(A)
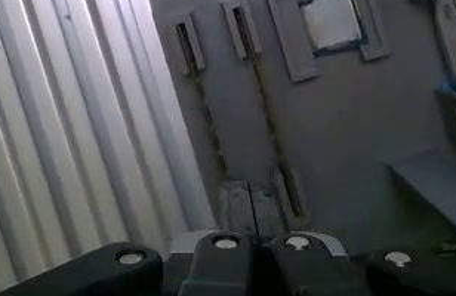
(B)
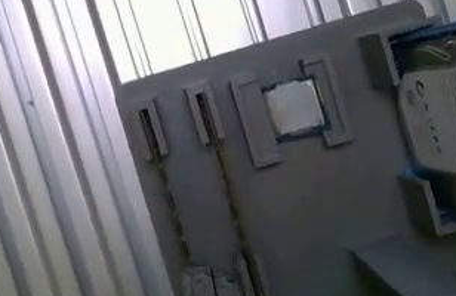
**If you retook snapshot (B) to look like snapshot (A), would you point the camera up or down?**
down

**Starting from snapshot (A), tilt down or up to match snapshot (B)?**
up

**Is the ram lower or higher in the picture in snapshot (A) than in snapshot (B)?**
higher

